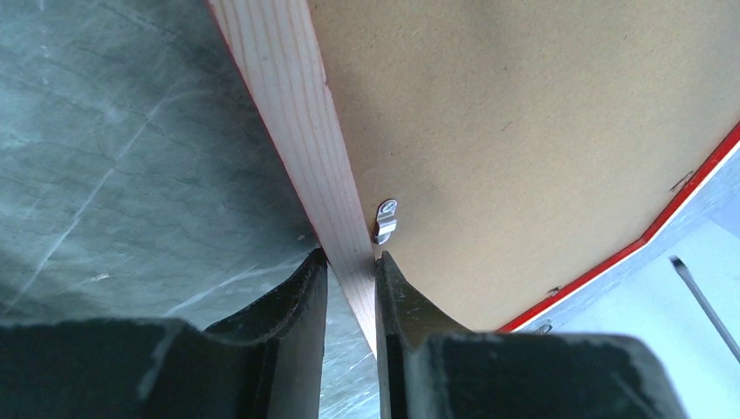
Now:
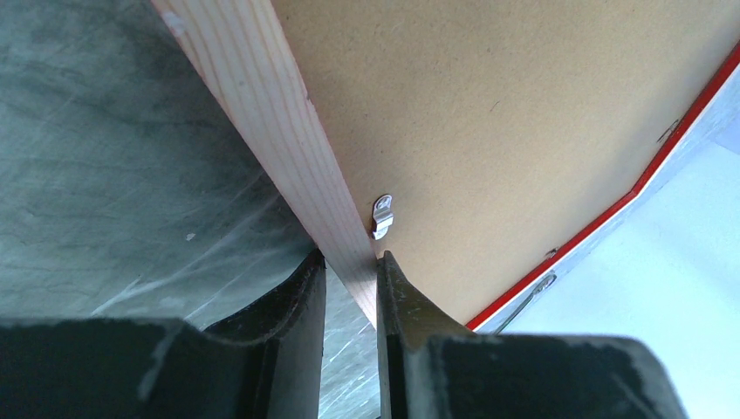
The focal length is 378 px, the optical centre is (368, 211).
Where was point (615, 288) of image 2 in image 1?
hidden
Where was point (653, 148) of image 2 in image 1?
[653, 218]
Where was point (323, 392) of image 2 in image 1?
[334, 400]
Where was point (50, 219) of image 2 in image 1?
[231, 212]
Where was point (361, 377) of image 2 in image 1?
[367, 393]
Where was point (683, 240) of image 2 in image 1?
[677, 308]
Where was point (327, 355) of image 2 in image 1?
[349, 363]
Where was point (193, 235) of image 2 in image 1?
[303, 237]
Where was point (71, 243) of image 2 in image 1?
[233, 230]
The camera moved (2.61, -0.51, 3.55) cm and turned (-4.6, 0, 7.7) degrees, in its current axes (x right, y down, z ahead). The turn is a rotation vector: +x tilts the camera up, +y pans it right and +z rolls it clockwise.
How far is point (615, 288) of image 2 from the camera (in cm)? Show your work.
In image 1: hidden, so can't triangulate
Depth ≈ 71.5 cm
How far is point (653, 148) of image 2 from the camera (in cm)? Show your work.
In image 1: (653, 218)
Lens distortion: small
Without the rotation = (653, 218) rotated by (4.6, 0, -7.7) degrees = (651, 149)
Shift in x = 651 - 653 = -2 px, too small to triangulate
Depth ≈ 33.7 cm
